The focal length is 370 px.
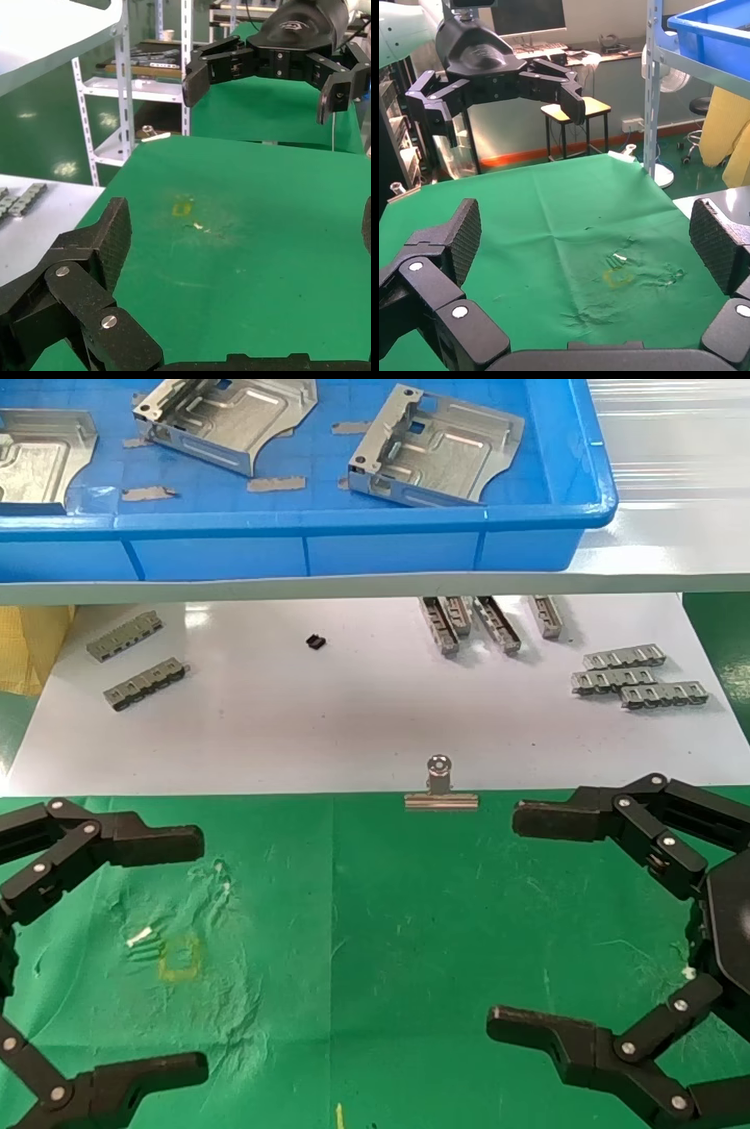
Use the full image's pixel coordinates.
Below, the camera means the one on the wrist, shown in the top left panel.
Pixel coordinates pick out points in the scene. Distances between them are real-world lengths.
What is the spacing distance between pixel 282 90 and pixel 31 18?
1.155 meters

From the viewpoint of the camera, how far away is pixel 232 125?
5.613 ft

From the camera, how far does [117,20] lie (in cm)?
69.3

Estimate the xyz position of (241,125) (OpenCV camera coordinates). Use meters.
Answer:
(0.265, -0.279, 1.693)

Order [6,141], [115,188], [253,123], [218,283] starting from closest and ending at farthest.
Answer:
[218,283] < [115,188] < [253,123] < [6,141]

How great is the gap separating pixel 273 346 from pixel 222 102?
1364 millimetres

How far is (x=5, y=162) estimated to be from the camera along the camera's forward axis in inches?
95.05

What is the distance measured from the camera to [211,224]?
62.0 centimetres

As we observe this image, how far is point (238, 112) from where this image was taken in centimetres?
166.6

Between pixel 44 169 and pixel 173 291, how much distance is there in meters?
2.043

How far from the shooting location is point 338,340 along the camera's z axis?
0.439 m

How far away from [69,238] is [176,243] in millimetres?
465

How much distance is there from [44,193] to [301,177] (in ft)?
1.908

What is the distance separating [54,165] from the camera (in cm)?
238.7

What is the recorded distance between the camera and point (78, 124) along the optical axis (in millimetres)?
2848

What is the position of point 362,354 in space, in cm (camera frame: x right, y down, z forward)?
(21.3, 20.3, 42.2)

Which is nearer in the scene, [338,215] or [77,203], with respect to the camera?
[338,215]

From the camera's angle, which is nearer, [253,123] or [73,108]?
[253,123]

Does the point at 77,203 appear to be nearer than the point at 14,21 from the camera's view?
No

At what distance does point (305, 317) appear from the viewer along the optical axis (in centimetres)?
46.8

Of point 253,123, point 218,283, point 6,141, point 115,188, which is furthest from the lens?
point 6,141

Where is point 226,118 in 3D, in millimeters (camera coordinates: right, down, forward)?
(191, -311, 1704)

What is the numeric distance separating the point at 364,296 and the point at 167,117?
8.374 feet
